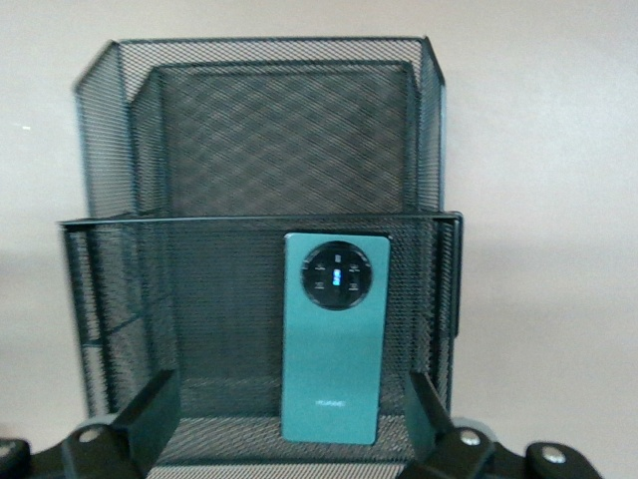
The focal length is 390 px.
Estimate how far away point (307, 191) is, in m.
0.385
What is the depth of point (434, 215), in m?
0.244
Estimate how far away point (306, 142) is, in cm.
37.7
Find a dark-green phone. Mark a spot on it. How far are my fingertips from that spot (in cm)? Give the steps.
Where the fingertips would meet: at (296, 381), depth ~ 16.4 cm
Dark-green phone: at (336, 334), depth ~ 26.5 cm
Forward = object depth - fingertip depth = 26.5 - 16.4 = 10.1 cm
Right of the fingertips ~ 2.1 cm
Down from the fingertips ~ 0.4 cm
Total distance = sqrt(forward**2 + right**2 + down**2) = sqrt(10.1**2 + 2.1**2 + 0.4**2) = 10.3 cm
